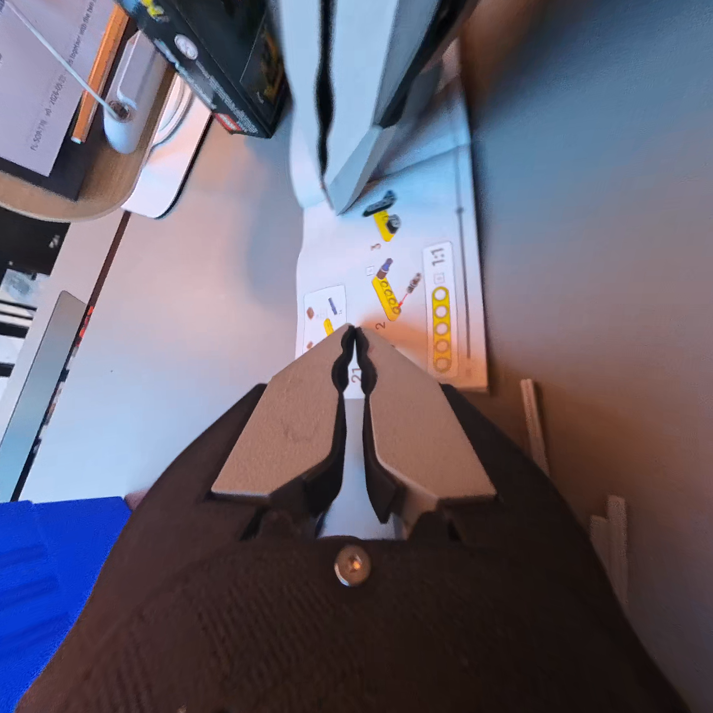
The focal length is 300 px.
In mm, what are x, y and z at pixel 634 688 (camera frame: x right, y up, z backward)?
(37, -44, -40)

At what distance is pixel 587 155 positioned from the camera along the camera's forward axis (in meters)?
0.120

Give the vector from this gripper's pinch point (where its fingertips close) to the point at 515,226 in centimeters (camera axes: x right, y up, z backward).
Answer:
(6.9, 4.1, 2.4)

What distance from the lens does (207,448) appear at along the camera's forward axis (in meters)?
0.075

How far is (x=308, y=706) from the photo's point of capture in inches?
1.46

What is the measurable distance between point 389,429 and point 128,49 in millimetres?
268

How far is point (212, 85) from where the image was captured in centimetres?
19.1

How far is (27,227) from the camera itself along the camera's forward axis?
139.1cm

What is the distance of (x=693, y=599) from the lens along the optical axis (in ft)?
0.280

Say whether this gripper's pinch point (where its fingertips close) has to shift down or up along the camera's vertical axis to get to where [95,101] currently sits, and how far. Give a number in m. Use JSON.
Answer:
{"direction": "up", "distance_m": 0.142}

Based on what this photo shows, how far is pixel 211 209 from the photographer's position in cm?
24.7

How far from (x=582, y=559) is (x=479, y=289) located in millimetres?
102

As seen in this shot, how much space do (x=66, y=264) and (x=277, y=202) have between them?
36.9cm

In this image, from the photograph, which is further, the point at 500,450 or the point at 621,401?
the point at 621,401

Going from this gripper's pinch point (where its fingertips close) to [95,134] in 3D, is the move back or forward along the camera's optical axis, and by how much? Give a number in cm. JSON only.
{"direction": "forward", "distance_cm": 3.6}

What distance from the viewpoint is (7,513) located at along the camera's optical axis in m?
0.170

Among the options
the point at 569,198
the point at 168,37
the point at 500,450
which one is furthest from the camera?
the point at 168,37

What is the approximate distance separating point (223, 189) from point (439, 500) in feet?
0.910

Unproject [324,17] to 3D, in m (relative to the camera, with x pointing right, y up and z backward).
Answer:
(-0.011, 0.118, -0.104)

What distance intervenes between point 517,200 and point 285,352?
0.456 feet

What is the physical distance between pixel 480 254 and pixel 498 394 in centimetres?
6.2

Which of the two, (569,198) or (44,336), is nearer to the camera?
(569,198)

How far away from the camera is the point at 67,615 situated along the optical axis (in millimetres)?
142

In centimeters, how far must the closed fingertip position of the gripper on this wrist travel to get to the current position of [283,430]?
8.3

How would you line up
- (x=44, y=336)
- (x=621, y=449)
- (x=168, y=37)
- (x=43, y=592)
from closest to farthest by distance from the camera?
(x=621, y=449), (x=43, y=592), (x=168, y=37), (x=44, y=336)

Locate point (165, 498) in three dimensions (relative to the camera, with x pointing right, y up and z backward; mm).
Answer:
(-41, -30, -64)

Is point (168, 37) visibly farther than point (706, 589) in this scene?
Yes
